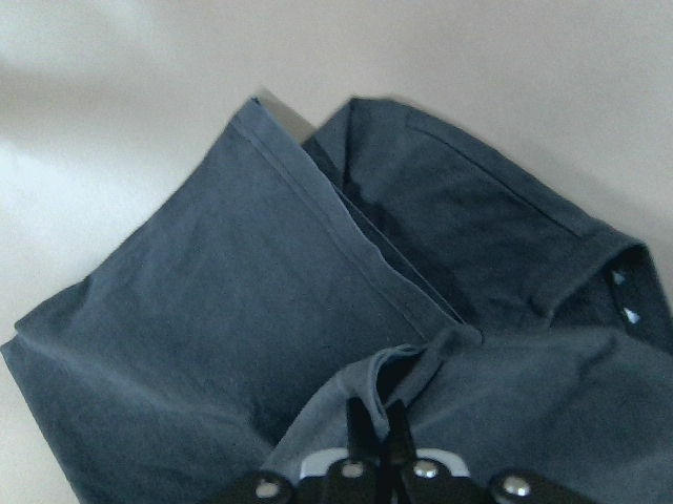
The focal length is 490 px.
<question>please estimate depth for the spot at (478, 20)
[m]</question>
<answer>0.288</answer>
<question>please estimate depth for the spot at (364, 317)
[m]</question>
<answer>0.282</answer>
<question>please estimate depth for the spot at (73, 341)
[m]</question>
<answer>0.337</answer>
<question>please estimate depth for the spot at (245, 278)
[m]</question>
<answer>0.313</answer>
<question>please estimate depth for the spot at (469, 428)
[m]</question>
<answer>0.186</answer>
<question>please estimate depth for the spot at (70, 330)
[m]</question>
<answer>0.340</answer>
